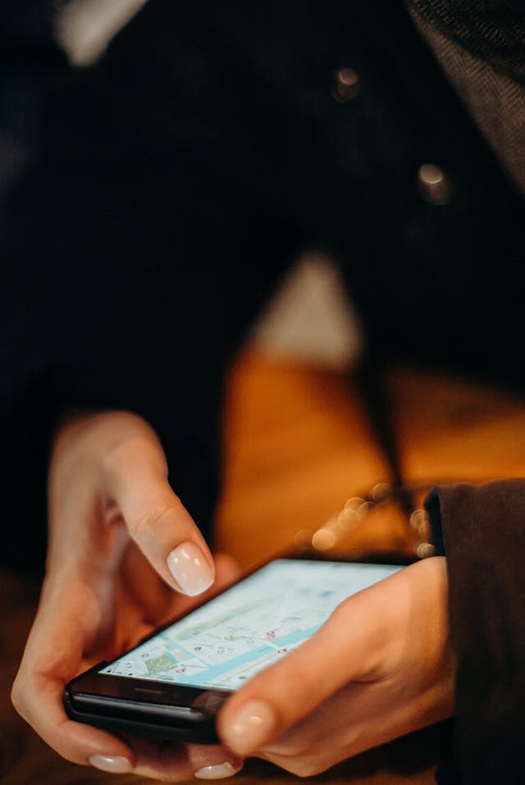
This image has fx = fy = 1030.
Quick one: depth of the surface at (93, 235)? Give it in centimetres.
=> approximately 47.0 cm
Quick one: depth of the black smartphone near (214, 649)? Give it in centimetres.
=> approximately 31.8 cm
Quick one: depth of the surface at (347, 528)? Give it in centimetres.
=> approximately 44.4 cm
